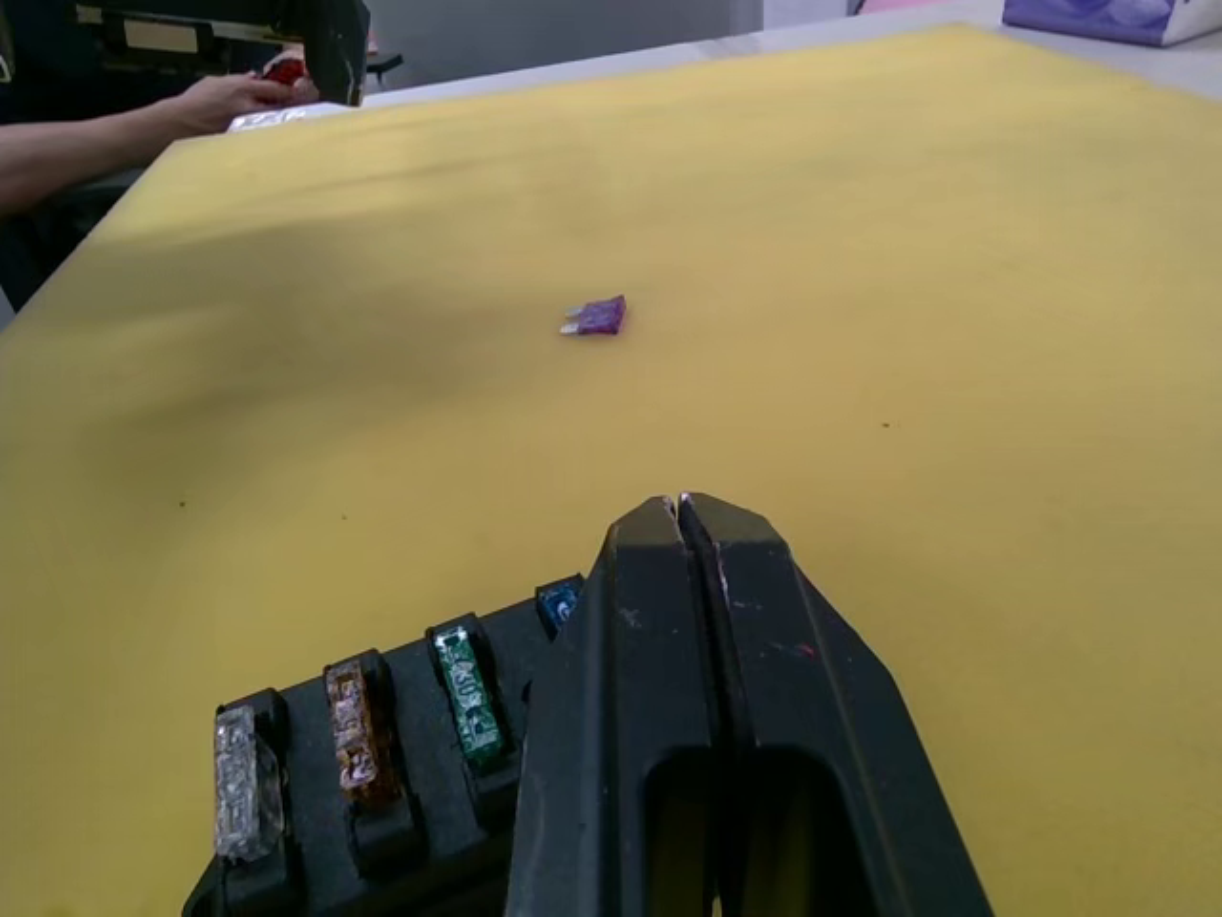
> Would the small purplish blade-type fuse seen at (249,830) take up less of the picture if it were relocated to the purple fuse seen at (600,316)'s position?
yes
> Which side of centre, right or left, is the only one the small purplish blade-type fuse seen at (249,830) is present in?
left
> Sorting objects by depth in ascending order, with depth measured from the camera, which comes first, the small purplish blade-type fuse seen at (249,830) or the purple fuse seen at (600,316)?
the small purplish blade-type fuse
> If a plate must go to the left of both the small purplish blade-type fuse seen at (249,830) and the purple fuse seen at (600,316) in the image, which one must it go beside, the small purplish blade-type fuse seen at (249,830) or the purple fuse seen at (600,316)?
the small purplish blade-type fuse
